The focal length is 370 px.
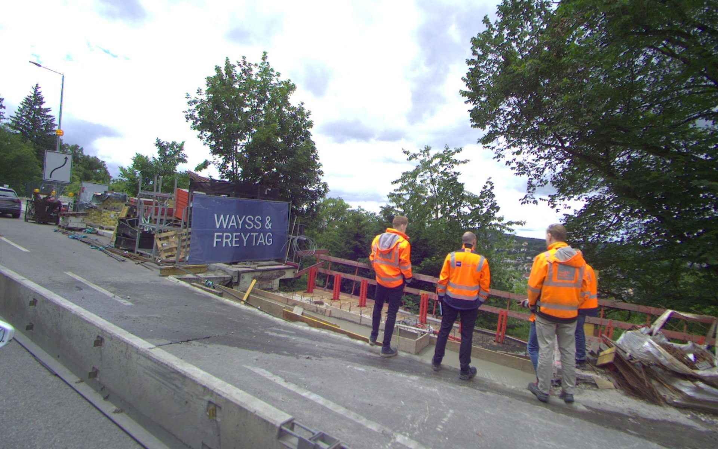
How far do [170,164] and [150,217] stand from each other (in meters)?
11.3

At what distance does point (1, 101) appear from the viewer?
61.5 meters

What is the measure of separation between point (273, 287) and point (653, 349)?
354 inches

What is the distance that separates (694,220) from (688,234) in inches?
22.0

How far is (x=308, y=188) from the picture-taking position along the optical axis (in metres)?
19.2

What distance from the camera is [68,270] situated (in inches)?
307

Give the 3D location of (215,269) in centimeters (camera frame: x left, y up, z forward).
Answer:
(407, -94, 1038)

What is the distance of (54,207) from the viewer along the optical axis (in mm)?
17476

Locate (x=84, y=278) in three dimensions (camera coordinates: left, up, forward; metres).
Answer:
(5.37, -0.82, 7.19)

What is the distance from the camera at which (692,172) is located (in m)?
7.96

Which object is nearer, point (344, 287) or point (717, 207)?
point (717, 207)

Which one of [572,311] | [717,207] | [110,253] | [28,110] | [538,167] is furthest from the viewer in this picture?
[28,110]

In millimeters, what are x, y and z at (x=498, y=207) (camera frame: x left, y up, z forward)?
(-4106, 774, 10985)

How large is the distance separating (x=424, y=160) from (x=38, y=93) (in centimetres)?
7657

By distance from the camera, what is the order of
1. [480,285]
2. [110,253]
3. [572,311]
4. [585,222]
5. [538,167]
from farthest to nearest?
[585,222]
[538,167]
[110,253]
[480,285]
[572,311]

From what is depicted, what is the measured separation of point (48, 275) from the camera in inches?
274

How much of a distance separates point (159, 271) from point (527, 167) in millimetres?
11087

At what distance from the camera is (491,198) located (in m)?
11.1

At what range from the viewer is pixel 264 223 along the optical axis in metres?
11.3

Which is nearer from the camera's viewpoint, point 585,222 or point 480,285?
point 480,285

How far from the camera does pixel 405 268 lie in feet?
15.6

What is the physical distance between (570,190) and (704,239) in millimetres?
4291

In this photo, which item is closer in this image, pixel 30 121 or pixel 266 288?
pixel 266 288
